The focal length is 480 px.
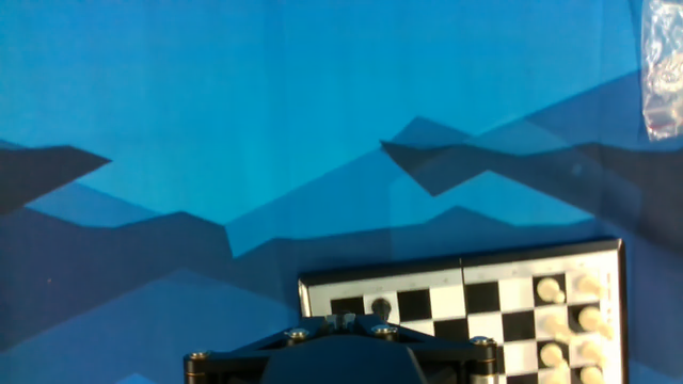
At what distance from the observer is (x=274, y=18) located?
0.311 metres

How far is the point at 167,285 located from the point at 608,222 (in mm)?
308

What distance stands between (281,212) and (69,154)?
14.5 centimetres

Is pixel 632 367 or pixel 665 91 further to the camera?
pixel 632 367

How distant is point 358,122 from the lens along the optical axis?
0.322 meters

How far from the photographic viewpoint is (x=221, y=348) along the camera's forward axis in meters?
0.343

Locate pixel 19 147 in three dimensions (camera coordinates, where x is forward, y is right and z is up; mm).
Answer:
(321, -217, 34)

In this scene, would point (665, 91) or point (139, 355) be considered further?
point (139, 355)

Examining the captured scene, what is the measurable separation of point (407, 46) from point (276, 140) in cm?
10.5

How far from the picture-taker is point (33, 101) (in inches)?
12.49

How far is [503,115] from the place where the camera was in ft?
1.055

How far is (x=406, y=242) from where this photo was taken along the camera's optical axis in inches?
13.15

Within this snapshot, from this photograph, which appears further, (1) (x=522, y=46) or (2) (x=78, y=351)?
(2) (x=78, y=351)

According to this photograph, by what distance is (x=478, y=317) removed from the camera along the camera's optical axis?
33.0 centimetres

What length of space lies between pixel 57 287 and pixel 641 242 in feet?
1.333

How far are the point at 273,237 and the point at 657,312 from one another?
276mm

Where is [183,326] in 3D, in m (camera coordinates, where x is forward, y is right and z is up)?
(0.341, -0.115, -0.090)

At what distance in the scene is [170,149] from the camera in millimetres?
323

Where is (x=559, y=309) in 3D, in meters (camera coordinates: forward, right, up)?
(0.329, 0.145, -0.075)

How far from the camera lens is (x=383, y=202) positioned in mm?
330

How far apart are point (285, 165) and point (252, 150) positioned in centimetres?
2.4
